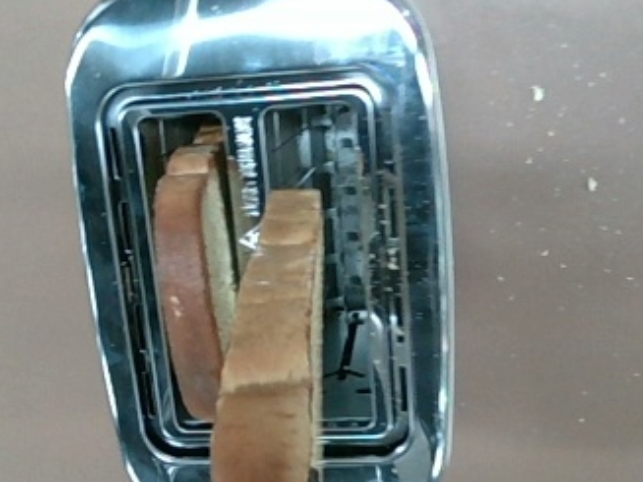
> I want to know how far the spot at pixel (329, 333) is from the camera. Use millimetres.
Around 330mm.
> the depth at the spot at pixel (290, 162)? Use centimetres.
30.8cm from the camera.
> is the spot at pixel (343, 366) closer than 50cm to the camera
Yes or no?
yes
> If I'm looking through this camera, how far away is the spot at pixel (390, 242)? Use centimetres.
The camera is 30.8cm from the spot at pixel (390, 242).
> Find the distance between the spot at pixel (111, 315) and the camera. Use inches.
Close to 12.7in.
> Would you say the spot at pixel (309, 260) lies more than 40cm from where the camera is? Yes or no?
no
